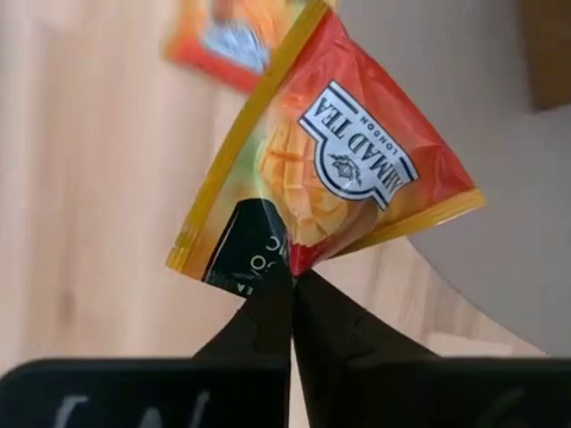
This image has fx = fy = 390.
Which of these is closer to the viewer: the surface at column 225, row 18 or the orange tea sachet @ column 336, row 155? the orange tea sachet @ column 336, row 155
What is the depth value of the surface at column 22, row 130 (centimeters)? approximately 18.6cm
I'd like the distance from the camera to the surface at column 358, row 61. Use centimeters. approximately 8.9cm
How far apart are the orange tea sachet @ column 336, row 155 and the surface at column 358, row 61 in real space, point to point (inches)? approximately 0.9in
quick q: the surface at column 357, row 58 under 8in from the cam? yes
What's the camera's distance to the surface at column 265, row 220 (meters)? approximately 0.100m
